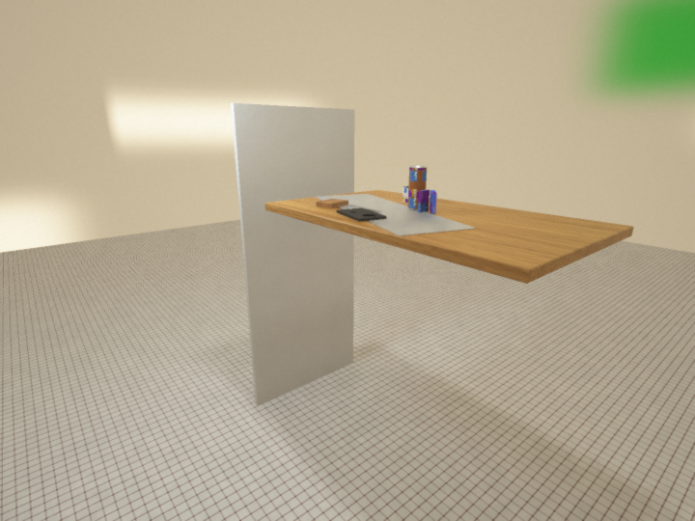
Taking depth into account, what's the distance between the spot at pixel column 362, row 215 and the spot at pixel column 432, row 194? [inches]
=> 8.8
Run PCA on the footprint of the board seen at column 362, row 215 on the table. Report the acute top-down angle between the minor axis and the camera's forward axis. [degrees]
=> 64
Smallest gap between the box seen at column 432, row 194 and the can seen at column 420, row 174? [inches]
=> 0.6
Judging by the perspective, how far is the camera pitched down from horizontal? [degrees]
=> 17
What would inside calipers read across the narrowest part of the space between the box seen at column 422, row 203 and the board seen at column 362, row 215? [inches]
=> 5.4
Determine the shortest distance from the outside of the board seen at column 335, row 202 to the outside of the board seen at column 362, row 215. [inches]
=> 2.8
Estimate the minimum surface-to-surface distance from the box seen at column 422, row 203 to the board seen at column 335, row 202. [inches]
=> 9.8
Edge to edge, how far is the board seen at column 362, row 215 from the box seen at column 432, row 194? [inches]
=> 6.3
